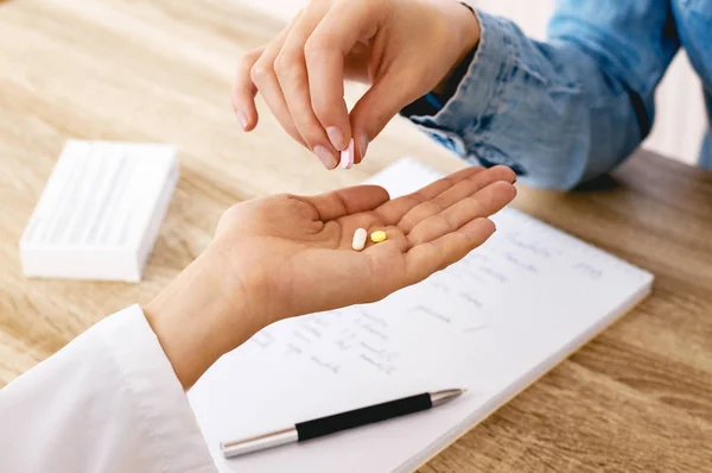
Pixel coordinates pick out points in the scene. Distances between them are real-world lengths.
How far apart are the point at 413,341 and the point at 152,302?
0.23 m

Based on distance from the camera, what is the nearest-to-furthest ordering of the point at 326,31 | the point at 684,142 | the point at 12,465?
the point at 12,465
the point at 326,31
the point at 684,142

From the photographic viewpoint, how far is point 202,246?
927mm

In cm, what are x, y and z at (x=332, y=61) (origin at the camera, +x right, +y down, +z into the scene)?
(-2, -14, 75)

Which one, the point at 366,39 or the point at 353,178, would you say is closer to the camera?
the point at 366,39

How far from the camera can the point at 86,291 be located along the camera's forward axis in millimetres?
875

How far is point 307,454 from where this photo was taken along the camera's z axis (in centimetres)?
70

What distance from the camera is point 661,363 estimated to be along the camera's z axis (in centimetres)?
79

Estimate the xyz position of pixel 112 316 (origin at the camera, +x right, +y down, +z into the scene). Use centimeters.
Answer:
(-17, 6, 68)

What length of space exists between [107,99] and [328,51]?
0.49m

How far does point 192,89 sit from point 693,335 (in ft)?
2.17

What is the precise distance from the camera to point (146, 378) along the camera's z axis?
65cm

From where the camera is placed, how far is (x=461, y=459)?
2.32ft

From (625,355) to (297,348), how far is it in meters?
0.27

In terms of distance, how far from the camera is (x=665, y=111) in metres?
1.87

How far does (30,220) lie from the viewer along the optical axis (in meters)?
0.93

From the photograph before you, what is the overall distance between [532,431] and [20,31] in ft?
3.04

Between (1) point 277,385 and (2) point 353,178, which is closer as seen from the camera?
(1) point 277,385

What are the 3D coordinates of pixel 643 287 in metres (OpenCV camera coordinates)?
(0.26, 0.05, 0.86)

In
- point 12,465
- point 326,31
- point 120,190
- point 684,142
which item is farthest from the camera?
point 684,142

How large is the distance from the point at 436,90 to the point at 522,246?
17 cm

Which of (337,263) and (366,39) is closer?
(337,263)

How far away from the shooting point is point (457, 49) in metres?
0.88
